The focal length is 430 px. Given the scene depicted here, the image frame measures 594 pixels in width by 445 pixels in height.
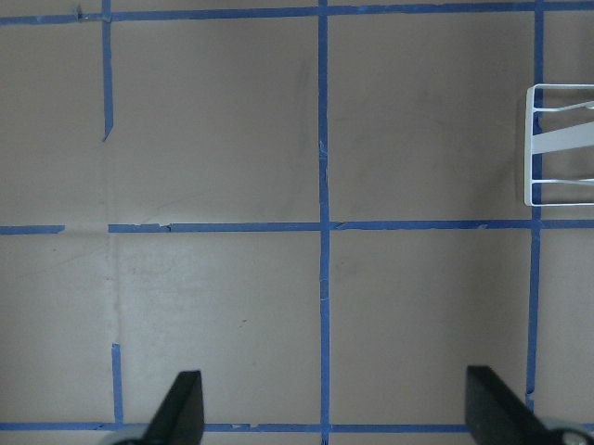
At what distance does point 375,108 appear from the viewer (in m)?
0.482

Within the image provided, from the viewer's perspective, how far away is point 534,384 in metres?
0.499

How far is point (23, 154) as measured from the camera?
49.6 cm

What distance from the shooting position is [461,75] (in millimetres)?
477

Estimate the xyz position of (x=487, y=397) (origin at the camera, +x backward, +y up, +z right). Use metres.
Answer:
(-0.127, -0.052, 0.056)

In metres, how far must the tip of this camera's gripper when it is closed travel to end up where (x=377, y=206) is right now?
0.347

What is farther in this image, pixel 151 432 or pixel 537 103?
pixel 537 103

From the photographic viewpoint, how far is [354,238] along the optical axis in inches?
19.42

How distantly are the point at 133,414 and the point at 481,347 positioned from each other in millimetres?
418

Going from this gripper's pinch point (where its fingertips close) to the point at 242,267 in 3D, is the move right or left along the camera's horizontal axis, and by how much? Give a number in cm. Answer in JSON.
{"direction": "left", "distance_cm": 7.7}

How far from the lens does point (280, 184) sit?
49.1 cm

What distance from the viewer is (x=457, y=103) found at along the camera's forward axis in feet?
1.571

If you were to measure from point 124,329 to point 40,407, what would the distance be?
0.477 feet

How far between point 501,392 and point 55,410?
0.557 meters

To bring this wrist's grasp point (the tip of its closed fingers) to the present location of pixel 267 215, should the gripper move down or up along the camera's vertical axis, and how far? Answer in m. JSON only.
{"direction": "up", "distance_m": 0.066}

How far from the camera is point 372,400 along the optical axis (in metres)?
0.506

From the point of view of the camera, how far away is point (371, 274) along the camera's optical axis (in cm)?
49.6

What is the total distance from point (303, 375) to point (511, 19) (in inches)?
18.27

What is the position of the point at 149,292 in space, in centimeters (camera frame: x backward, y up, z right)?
(-50.4, -8.2, -17.4)

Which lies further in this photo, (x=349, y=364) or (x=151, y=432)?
(x=349, y=364)

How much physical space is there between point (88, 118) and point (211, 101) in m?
0.142

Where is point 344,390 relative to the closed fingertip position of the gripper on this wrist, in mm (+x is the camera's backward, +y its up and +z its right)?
(-346, -140, 42)

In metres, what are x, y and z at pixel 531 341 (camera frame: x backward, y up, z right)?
(-0.496, -0.137, 0.268)

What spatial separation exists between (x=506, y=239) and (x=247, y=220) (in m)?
0.295

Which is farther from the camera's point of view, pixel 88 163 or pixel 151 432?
pixel 88 163
